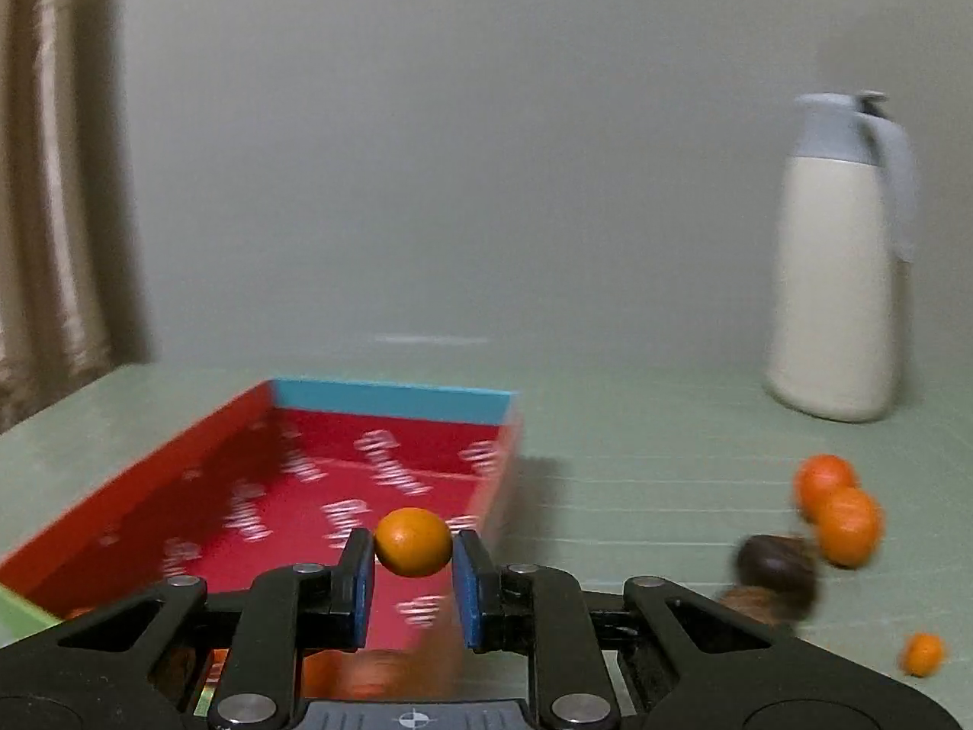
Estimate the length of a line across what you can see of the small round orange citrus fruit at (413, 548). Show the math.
True span ≈ 1.7 cm
Opposite edges: (413, 508), (413, 577)
Span in pixels = 577 - 508 = 69 px
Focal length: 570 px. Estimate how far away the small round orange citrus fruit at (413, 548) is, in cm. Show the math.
Distance from the camera = focal length · true span / span in pixels = 570 · 1.7 / 69 = 14.0 cm
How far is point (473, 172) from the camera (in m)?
0.54
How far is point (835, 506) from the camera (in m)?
0.23
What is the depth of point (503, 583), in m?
0.11
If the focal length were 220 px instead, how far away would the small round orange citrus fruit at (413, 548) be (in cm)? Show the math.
Distance from the camera = focal length · true span / span in pixels = 220 · 1.7 / 69 = 5.4 cm
